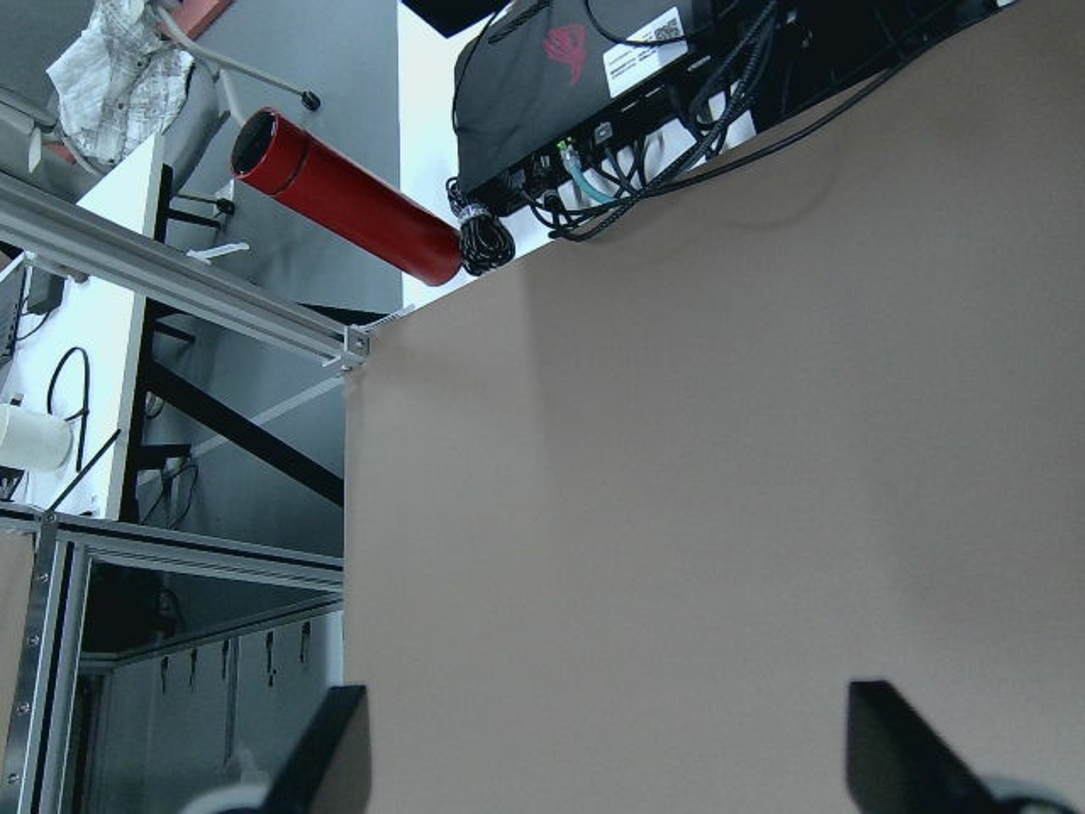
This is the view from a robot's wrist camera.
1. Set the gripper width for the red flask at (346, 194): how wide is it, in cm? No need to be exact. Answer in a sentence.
The width of the red flask at (346, 194) is 7 cm.
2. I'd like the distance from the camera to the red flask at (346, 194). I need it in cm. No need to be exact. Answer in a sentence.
The red flask at (346, 194) sits 73 cm from the camera.
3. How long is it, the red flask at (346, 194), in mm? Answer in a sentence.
The span of the red flask at (346, 194) along its longest direction is 242 mm.
